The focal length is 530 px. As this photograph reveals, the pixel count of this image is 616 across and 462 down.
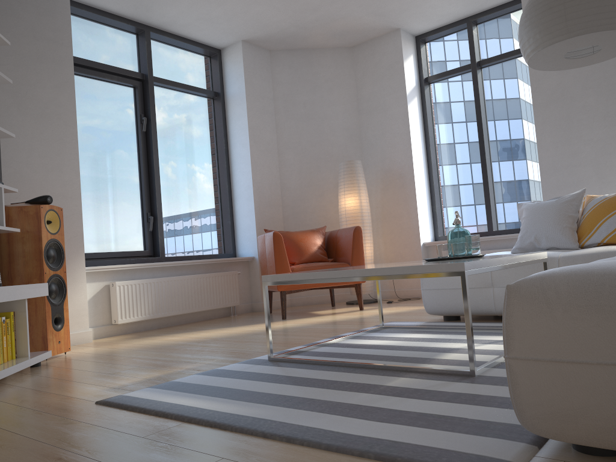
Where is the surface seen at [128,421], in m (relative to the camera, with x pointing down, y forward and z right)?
(0.66, 1.84, -0.62)

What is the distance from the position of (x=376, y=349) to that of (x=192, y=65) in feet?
14.2

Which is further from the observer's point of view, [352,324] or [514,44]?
[514,44]

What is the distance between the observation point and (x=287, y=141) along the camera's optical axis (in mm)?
6209

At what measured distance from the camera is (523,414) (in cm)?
124

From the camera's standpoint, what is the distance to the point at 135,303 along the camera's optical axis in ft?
15.2

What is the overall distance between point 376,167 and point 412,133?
56 centimetres

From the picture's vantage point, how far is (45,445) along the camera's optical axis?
1645 millimetres

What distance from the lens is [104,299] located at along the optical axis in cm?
453

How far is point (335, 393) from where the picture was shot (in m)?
1.94

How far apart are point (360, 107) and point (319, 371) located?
449cm

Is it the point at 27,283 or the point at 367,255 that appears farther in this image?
the point at 367,255

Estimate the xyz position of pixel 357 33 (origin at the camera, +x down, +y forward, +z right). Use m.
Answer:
(-2.22, 5.98, 0.56)

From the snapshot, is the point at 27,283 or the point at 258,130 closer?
the point at 27,283

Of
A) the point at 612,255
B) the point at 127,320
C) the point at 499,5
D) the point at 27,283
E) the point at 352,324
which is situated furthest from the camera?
the point at 499,5

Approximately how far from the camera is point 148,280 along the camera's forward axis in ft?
15.6

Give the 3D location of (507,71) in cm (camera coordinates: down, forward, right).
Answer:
(-169, 566, 211)

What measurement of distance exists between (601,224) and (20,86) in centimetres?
429

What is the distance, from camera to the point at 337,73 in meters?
6.32

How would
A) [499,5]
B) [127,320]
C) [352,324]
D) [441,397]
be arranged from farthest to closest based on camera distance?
1. [499,5]
2. [127,320]
3. [352,324]
4. [441,397]

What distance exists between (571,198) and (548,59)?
4.52 feet

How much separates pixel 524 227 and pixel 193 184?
3407 millimetres

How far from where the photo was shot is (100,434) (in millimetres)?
1717
